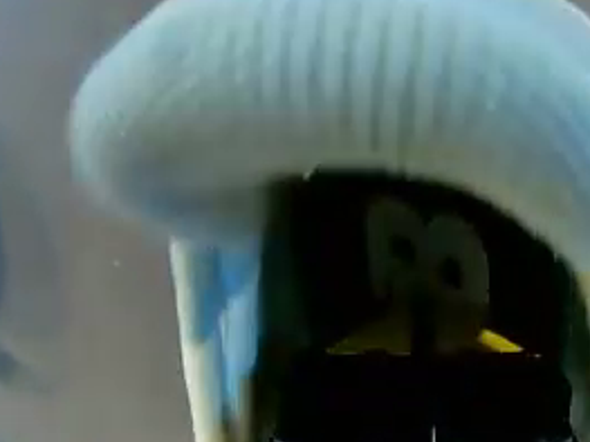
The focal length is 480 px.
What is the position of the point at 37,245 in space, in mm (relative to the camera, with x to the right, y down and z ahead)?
(-114, 16, 186)

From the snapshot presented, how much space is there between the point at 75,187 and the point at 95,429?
11.0 centimetres

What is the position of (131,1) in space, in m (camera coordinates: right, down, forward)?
(-0.066, -0.077, 0.158)

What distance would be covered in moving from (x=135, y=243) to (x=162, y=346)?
39mm

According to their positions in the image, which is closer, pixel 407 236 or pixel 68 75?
pixel 407 236

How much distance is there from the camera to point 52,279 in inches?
7.31

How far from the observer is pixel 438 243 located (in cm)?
10.1

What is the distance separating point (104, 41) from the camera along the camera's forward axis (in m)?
0.163

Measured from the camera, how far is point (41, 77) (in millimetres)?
175

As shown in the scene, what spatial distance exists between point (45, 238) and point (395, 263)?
151 millimetres

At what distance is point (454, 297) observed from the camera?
10.3 cm

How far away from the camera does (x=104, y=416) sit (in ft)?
0.622

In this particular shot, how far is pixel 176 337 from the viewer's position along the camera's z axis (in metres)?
0.169

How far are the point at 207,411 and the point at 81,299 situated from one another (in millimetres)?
134

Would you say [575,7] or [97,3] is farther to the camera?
[97,3]

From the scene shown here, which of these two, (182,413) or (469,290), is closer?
(469,290)

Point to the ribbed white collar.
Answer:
(362, 77)

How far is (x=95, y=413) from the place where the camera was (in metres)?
0.191
